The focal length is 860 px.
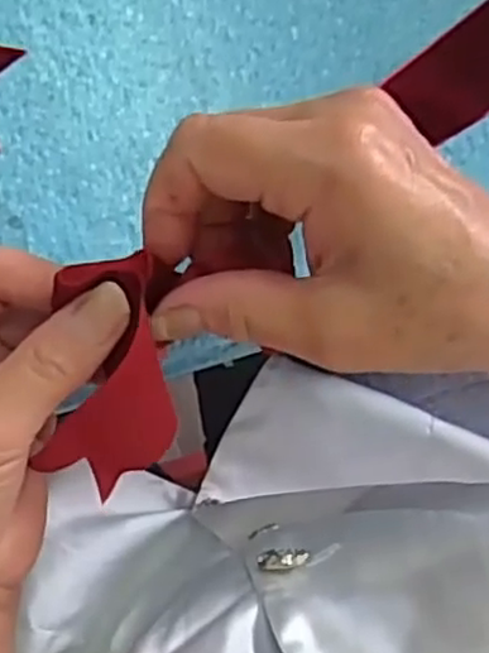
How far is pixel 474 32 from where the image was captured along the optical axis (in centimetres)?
40.2

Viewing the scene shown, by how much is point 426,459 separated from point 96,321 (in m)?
0.234

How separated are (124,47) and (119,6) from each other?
17 mm

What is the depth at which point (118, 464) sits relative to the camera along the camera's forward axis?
1.008ft

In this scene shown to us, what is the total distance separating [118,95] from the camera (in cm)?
37.5

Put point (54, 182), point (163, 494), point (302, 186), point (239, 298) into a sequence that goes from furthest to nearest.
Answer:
point (163, 494) > point (54, 182) > point (239, 298) > point (302, 186)

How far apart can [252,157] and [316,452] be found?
238 millimetres

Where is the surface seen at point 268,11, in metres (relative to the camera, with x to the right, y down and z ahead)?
(0.009, -0.133, 0.389)

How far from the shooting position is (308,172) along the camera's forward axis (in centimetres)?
23.8

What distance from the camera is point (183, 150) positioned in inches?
10.06

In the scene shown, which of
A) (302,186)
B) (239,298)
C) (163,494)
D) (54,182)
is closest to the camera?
(302,186)

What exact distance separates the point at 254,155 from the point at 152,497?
0.831ft

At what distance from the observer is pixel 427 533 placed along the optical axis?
27.6cm

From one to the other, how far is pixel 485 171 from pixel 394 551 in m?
0.194

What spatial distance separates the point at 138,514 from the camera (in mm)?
437

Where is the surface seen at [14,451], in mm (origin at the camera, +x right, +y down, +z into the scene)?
(-71, 39, 259)

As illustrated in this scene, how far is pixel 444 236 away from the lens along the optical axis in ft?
0.811

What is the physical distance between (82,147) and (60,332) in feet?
0.430

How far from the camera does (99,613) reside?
0.425 metres

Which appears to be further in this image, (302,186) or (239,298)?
(239,298)

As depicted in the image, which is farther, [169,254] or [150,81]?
[150,81]

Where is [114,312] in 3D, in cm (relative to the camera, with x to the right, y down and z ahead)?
(-4.1, -0.4, 26.7)
